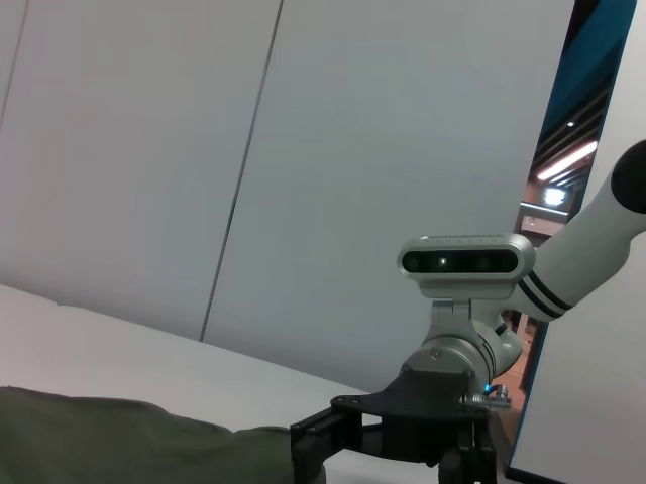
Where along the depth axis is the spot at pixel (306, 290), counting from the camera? Its depth is about 85.7 centimetres.
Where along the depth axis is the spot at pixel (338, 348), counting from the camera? Its depth is about 85.2 centimetres.
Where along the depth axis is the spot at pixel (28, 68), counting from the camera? Its depth is about 91.3 centimetres.
